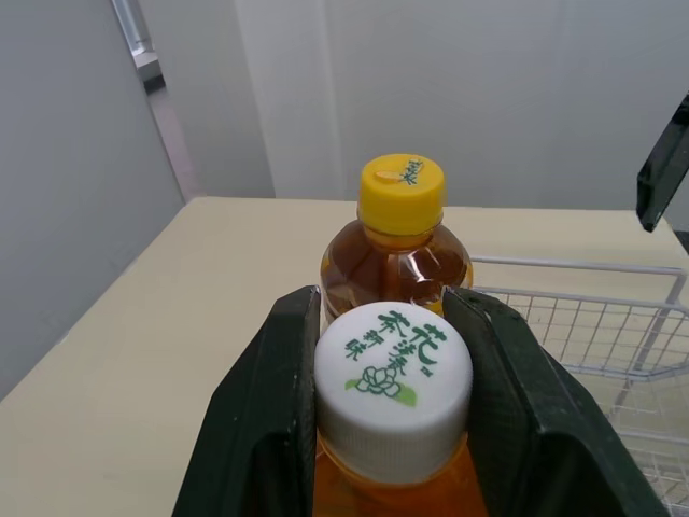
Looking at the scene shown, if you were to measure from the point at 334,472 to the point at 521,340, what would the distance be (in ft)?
0.167

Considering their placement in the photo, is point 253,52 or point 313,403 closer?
point 313,403

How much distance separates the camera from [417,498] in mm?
88

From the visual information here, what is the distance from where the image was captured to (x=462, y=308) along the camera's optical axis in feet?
0.279

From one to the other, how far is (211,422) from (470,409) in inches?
1.83

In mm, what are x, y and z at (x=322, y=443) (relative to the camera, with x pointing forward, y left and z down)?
(85, 5, 37)

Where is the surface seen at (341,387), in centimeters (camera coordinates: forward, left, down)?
(7.3, 0.1, 2.2)

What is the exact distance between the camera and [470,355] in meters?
0.080

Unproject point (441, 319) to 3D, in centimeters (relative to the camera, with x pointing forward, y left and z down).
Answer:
(8.4, -1.9, 1.2)

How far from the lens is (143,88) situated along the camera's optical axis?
72.7 centimetres

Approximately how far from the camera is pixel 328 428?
0.076 m

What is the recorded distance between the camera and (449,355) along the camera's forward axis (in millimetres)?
77

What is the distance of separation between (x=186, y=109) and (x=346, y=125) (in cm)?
33.7

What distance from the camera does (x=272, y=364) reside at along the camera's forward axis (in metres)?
0.066

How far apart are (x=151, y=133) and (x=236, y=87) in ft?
0.563

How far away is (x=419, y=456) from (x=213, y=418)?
34mm

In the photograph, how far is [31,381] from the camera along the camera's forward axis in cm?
49.3

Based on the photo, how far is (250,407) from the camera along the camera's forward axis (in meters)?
0.061

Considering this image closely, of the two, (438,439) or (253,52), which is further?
(253,52)

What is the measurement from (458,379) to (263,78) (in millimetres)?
800
